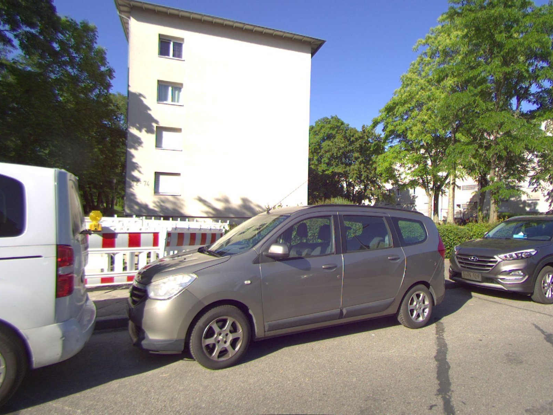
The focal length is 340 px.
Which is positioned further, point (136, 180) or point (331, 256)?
point (136, 180)

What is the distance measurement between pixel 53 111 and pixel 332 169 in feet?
104

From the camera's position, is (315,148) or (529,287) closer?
(529,287)

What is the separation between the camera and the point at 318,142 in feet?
165

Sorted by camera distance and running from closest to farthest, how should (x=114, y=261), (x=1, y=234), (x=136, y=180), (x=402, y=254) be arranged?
(x=1, y=234), (x=402, y=254), (x=114, y=261), (x=136, y=180)

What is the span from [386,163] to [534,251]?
22.8 m

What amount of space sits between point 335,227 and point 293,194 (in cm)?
1989

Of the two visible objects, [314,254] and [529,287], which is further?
[529,287]

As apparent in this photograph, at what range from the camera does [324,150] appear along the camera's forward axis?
4692 centimetres

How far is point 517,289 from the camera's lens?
5938 mm

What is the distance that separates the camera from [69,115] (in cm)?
2295

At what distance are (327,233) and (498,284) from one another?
409 centimetres

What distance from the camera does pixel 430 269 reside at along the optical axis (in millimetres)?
4886

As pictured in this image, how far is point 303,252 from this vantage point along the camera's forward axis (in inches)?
159

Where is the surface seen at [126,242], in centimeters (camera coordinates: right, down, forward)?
(-266, 60, 623)

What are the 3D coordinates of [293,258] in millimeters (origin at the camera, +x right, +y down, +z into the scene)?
(194, 553, 3860)

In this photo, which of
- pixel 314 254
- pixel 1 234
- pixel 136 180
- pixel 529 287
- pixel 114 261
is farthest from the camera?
pixel 136 180

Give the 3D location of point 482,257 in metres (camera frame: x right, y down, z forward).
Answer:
(3.98, 0.92, 6.34)

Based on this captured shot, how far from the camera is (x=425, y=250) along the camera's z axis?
15.6 feet

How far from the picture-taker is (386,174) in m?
32.5

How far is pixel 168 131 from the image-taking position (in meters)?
22.0

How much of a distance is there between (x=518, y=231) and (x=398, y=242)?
4.19 metres

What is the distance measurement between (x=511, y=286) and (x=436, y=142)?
28984 mm
